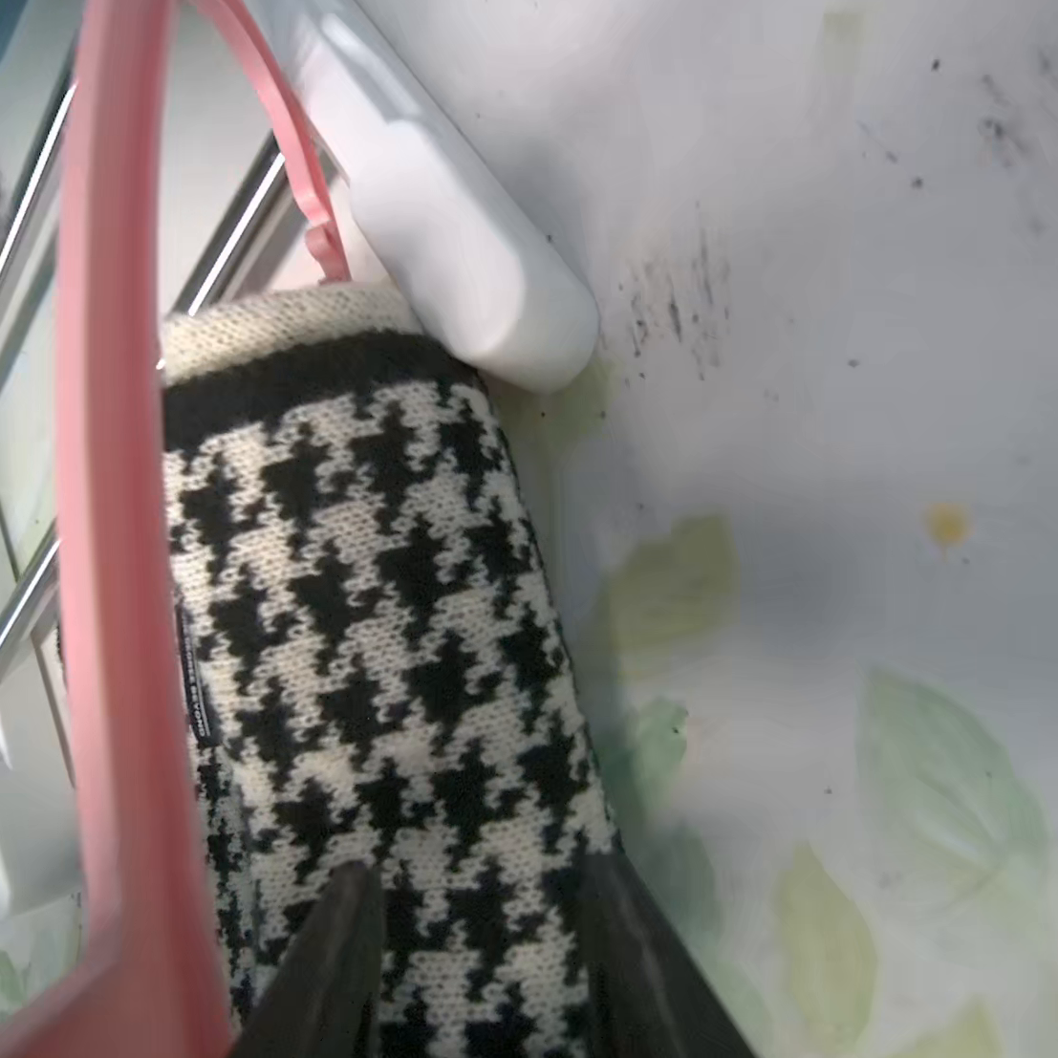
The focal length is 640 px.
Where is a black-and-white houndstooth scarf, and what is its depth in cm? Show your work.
Location: (383, 668)
Edges: (212, 713), (567, 657)
Size in pixels = √((567 − 212)² + (713 − 657)²) = 359 px
Actual size ≈ 8.4 cm
Distance = focal length × actual size ÷ size in pixels = 640 × 8.4 ÷ 359 = 15.0 cm
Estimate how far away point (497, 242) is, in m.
0.162
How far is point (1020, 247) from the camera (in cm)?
13.8
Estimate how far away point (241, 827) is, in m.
0.142
